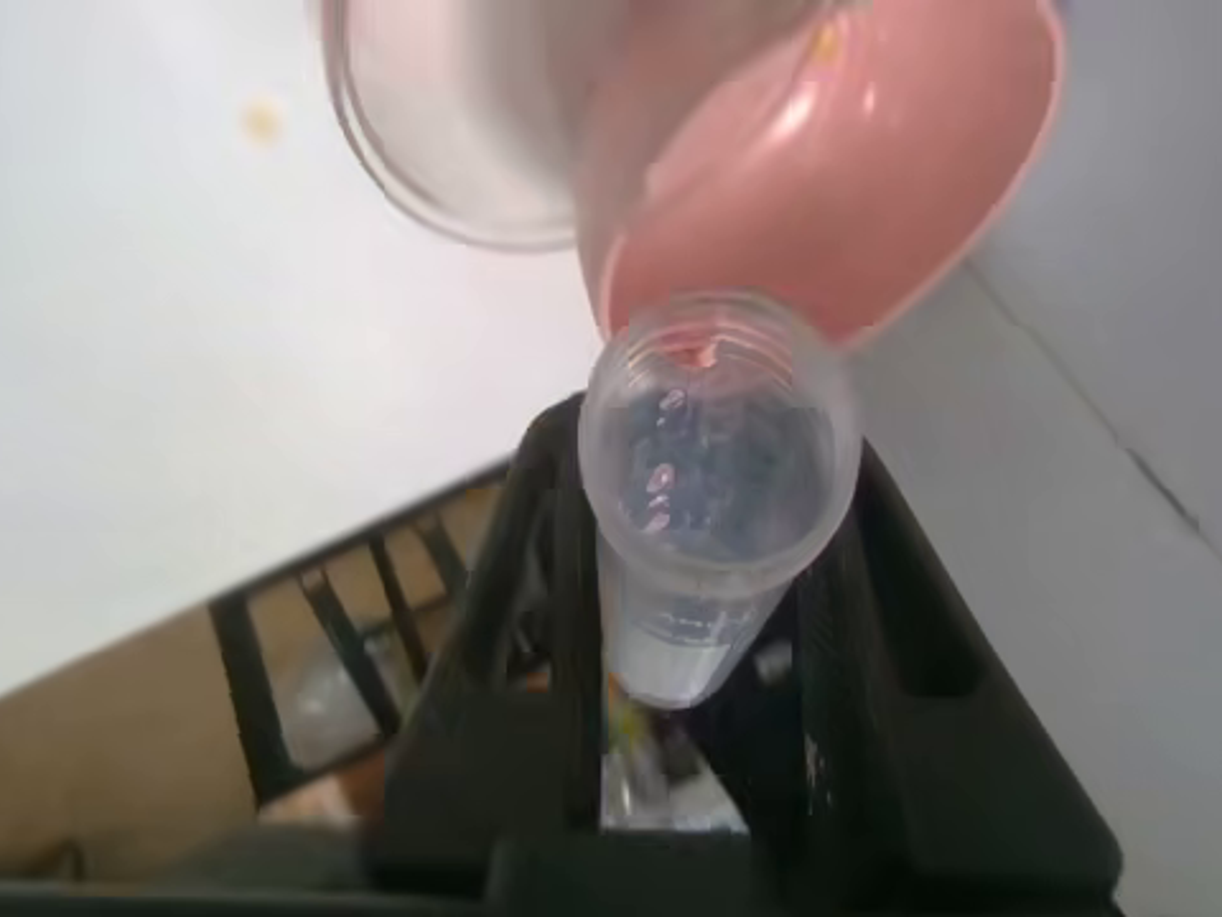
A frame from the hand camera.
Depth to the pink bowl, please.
29.4 cm
